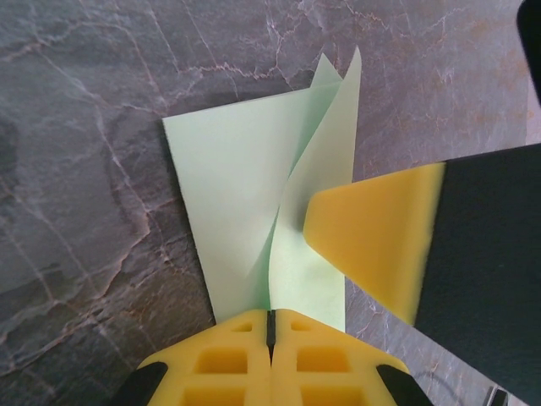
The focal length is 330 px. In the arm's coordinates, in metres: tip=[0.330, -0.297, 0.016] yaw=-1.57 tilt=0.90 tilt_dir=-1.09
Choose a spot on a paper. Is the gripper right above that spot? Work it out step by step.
Paper: pixel (235, 152)
Spot straight below the gripper: (257, 321)
Error right in the picture ≈ -0.009 m
Error up in the picture ≈ 0.048 m
Picture right, in the arm's axes = (cos(yaw), sin(yaw)) = (cos(-1.57), sin(-1.57)) = (0.001, -1.000)
Picture up, in the arm's axes = (-sin(yaw), cos(yaw)) = (1.000, 0.001)
Move = error right × picture right + error up × picture up = -0.009 × (0.001, -1.000) + 0.048 × (1.000, 0.001) = (0.048, 0.009) m
Target = tip + move = (0.330, -0.297) + (0.048, 0.009) = (0.378, -0.288) m
Distance to move = √(0.048² + 0.009²) = 0.049 m
Lined up (within 0.02 m)? 0.049 ≥ 0.02, so no
